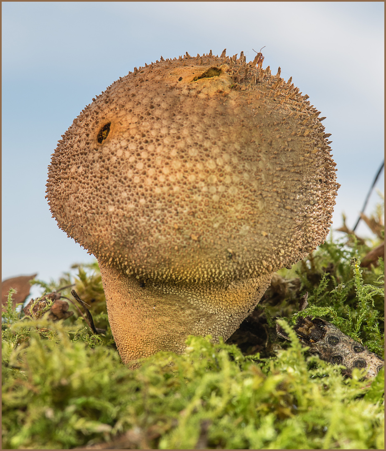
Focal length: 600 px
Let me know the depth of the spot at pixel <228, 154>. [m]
0.080m.
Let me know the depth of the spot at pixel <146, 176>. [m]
0.079m.
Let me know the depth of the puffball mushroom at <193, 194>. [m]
0.079m.
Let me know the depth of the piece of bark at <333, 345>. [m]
0.092m.
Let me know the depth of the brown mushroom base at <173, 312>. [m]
0.090m.
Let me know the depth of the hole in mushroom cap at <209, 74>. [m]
0.087m.
